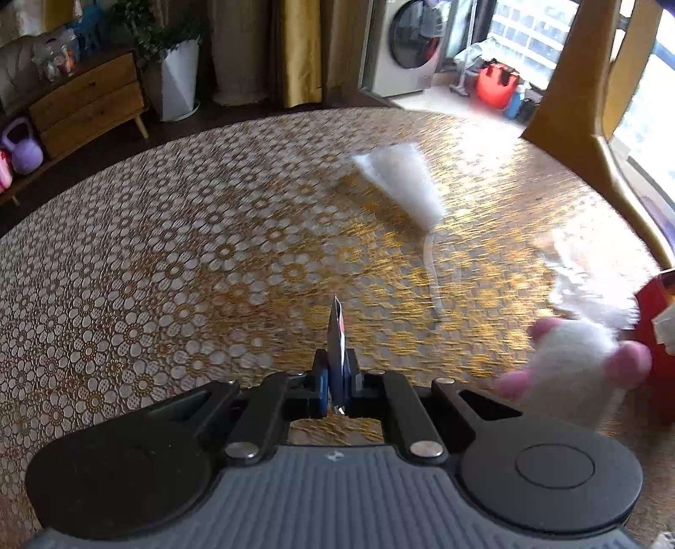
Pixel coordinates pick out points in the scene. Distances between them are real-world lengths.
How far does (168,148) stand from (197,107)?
127.2 centimetres

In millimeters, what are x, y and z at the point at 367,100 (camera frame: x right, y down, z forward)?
(153, -843, 1303)

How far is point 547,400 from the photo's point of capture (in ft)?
0.47

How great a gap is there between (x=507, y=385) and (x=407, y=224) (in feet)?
0.58

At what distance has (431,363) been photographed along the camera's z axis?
0.22 m

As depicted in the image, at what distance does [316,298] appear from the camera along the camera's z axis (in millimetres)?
245

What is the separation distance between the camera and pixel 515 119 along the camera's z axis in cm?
180.3

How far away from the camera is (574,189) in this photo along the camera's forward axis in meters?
0.39

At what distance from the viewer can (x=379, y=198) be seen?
0.32m

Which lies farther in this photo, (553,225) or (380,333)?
(553,225)

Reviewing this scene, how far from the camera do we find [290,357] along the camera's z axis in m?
0.22

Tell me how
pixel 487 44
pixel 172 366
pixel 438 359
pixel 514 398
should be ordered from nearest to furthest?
1. pixel 514 398
2. pixel 172 366
3. pixel 438 359
4. pixel 487 44

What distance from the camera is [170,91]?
1098 millimetres

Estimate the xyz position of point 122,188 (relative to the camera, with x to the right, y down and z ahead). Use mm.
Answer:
(-253, -111, 304)

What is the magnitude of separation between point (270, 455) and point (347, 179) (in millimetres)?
307

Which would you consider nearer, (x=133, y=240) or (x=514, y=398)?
(x=514, y=398)

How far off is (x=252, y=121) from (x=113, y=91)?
43.24 inches

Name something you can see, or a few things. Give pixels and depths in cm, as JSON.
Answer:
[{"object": "packet", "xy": [336, 334], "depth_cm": 12.6}, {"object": "worktop", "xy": [169, 262], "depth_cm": 25.2}]
